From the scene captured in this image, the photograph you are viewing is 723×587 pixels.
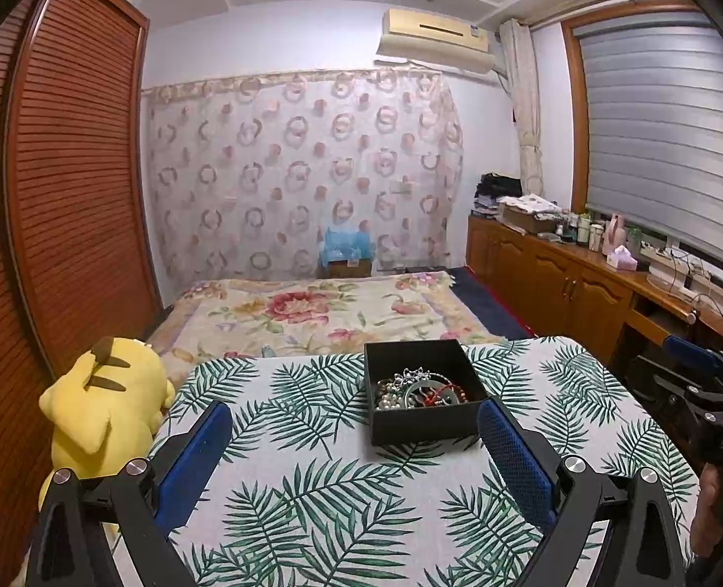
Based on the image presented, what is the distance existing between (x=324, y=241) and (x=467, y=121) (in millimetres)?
1478

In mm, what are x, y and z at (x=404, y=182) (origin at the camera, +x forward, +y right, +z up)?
(2139, 314, 818)

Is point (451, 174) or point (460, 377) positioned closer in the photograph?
point (460, 377)

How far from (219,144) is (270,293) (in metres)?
1.241

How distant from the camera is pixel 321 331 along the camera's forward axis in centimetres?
109.0

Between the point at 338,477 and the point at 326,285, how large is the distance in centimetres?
125.2

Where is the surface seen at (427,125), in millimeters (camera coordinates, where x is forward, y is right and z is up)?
(2004, 492, 1250)

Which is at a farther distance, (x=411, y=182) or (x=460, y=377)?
(x=411, y=182)

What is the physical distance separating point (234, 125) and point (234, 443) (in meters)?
2.119

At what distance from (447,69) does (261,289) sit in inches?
83.74

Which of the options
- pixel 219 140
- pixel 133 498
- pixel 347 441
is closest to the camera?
pixel 133 498

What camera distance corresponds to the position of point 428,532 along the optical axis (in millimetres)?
205

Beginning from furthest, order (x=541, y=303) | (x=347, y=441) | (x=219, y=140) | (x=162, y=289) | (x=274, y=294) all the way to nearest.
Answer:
(x=162, y=289), (x=219, y=140), (x=541, y=303), (x=274, y=294), (x=347, y=441)

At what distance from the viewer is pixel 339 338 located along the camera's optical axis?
40.76 inches

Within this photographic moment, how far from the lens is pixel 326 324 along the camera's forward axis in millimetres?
1153

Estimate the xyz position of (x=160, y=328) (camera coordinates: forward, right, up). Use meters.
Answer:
(1.020, -0.793, -0.125)

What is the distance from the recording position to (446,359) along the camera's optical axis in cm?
40.5

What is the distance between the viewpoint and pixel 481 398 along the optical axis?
1.013ft

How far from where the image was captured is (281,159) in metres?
1.935

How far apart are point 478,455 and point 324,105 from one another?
219.8 centimetres

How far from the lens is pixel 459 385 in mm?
372

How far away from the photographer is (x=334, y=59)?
172.5 cm

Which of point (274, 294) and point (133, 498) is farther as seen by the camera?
point (274, 294)
